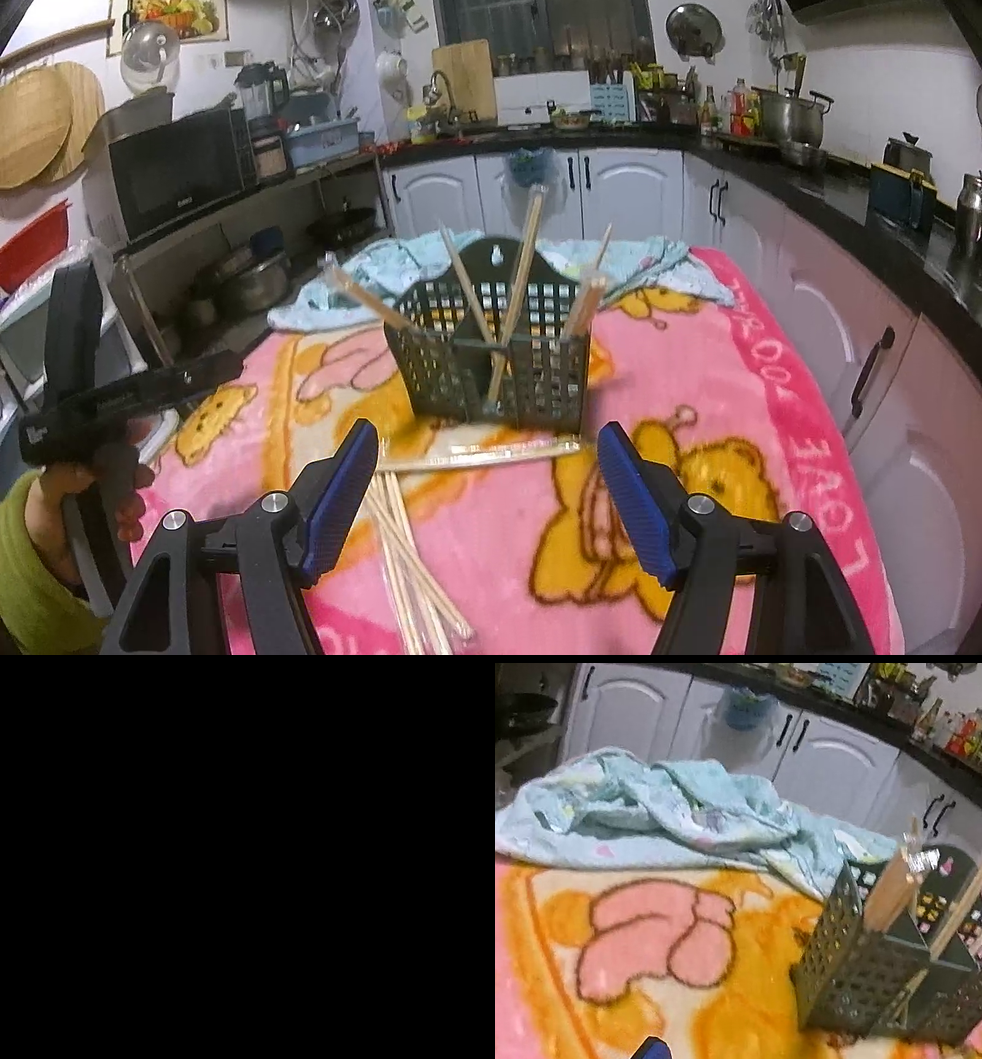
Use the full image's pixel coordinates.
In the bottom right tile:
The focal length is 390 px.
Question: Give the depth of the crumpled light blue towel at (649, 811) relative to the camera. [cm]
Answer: 46.1 cm.

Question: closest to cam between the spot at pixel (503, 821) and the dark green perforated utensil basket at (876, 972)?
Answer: The dark green perforated utensil basket at (876, 972).

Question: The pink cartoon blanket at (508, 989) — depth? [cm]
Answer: 24.4 cm.

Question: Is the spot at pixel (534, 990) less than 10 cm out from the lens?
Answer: No.

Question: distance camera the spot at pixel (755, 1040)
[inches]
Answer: 10.5 in.

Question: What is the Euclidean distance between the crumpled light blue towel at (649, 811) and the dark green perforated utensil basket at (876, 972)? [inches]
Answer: 12.7 in.

